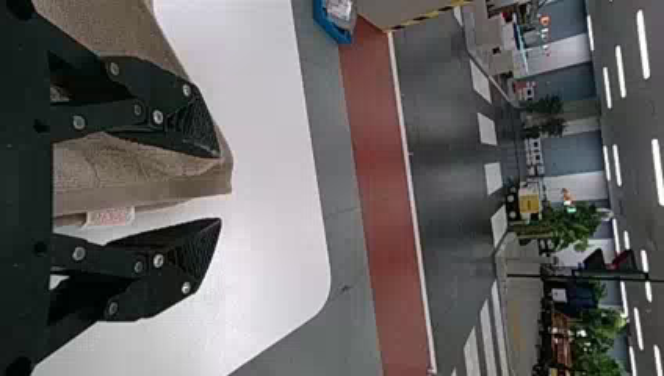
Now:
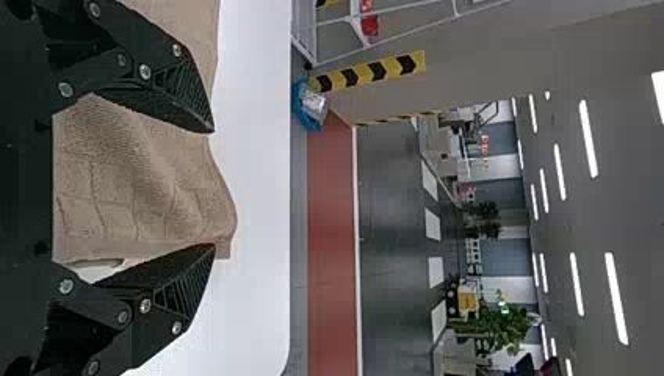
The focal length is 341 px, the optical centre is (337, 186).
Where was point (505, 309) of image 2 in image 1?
[571, 207]
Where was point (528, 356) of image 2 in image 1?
[598, 251]
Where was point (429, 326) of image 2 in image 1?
[489, 232]
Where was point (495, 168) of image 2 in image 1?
[558, 55]
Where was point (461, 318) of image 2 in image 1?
[523, 221]
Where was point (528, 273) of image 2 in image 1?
[598, 167]
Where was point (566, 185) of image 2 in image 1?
[650, 62]
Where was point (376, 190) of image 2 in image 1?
[421, 100]
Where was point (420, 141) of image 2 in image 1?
[466, 37]
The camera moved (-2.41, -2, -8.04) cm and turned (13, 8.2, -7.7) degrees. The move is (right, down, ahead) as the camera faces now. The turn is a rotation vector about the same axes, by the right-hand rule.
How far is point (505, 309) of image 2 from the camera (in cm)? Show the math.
Match in image 1: (571, 207)
Lens distortion: small
Without the rotation = (571, 207) rotated by (-13, -8.2, 7.7) degrees = (505, 310)
Shift in y = 310 - 309 = 1 px, too small to triangulate
Depth ≈ 782.1 cm
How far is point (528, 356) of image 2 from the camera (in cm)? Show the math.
Match in image 1: (598, 251)
Lens distortion: small
Without the rotation = (598, 251) rotated by (-13, -8.2, 7.7) degrees = (529, 358)
Shift in y = 358 - 356 = 2 px, too small to triangulate
Depth ≈ 529.9 cm
